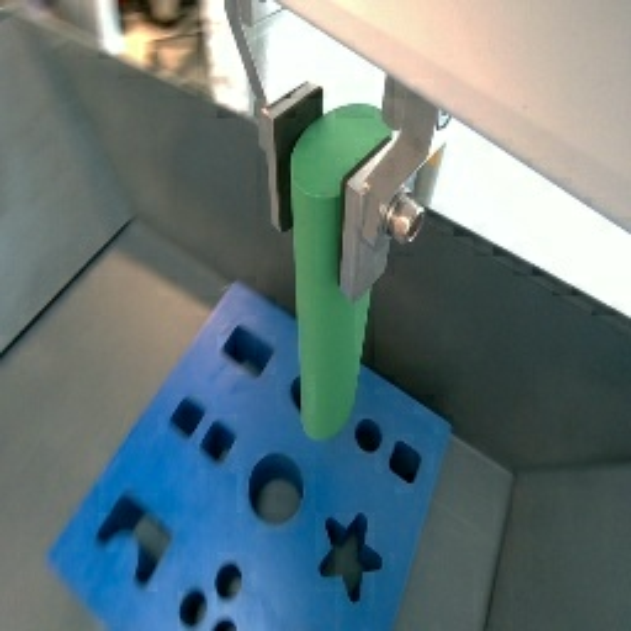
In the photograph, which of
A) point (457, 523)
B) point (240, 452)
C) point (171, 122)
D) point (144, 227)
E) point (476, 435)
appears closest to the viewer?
point (240, 452)

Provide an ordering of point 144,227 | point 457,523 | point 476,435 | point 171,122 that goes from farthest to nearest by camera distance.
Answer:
point 144,227 > point 171,122 > point 476,435 > point 457,523

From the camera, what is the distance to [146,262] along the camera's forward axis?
462 millimetres

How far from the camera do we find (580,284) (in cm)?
28.0

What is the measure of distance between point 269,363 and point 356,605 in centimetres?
16.0

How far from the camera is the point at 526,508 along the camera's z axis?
13.10 inches

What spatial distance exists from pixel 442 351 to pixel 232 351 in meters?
0.20

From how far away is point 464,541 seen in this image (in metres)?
0.33

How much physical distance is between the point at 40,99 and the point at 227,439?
1.232 feet

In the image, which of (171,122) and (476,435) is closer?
(476,435)

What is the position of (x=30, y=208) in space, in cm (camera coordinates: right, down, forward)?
(-30.9, -8.9, 42.4)

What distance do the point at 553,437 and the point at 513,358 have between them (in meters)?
0.07

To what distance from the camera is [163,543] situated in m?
0.32

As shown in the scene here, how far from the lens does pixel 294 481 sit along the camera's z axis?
0.33 meters

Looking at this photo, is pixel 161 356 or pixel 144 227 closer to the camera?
pixel 161 356

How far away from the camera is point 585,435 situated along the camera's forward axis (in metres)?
0.31

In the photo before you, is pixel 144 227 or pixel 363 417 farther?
pixel 144 227

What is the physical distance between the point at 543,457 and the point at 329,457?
0.19 meters

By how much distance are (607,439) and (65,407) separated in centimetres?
48.3

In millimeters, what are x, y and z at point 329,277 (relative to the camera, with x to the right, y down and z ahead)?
(8, -11, 151)

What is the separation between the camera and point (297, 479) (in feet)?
1.06

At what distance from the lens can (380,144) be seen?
0.14 m

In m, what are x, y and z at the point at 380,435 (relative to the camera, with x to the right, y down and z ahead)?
(0.061, 0.076, 0.324)
